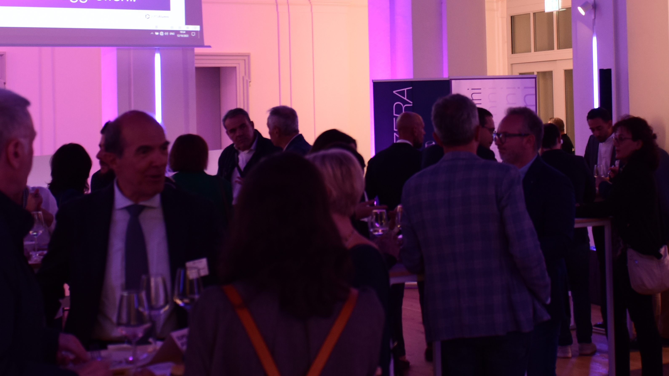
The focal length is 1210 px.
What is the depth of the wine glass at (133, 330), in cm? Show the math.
Opposite edges: (126, 288), (134, 361)
Real size ≈ 18.1 cm
Size in the image = √((134 - 126)² + (361 - 288)²) = 73 px
Distance = focal length · real size / size in the image = 1210 · 18.1 / 73 = 300.0 cm
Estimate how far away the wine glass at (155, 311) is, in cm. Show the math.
Opposite edges: (153, 274), (161, 339)
Real size ≈ 18.2 cm
Size in the image = √((161 - 153)² + (339 - 274)²) = 65 px
Distance = focal length · real size / size in the image = 1210 · 18.2 / 65 = 338.8 cm
